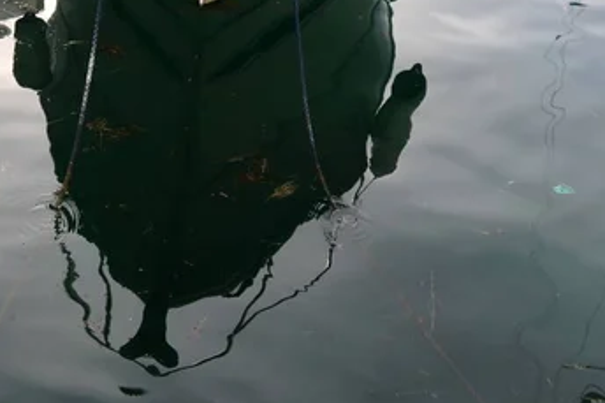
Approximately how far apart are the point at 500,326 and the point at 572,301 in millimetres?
510

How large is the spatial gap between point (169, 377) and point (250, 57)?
328cm

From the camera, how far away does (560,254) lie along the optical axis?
18.1ft

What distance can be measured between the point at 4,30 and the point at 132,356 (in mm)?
3969

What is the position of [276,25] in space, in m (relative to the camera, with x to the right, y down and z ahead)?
(-0.21, -1.48, 7.43)

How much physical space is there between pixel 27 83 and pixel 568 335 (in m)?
4.26

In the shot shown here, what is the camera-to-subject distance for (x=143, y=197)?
5596 mm

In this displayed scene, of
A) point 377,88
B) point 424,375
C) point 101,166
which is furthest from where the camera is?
point 377,88

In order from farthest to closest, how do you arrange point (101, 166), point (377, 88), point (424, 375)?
point (377, 88)
point (101, 166)
point (424, 375)

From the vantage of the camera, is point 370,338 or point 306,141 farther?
point 306,141

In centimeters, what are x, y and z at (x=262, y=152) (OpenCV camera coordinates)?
(-27, -34, 604)

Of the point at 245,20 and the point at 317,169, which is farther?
the point at 245,20

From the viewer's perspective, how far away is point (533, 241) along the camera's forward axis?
18.4 ft

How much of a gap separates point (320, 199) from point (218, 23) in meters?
2.24

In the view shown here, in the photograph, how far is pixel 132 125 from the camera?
6.18 meters

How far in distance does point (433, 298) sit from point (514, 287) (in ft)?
1.64

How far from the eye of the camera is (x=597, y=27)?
802 centimetres

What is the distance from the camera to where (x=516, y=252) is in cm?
550

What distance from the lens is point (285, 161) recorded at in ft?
19.7

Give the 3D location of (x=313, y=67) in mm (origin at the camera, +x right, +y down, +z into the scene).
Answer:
(89, -1068, 7100)

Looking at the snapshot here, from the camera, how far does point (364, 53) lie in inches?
292

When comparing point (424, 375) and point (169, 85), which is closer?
point (424, 375)

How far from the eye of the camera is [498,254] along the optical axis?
5467mm
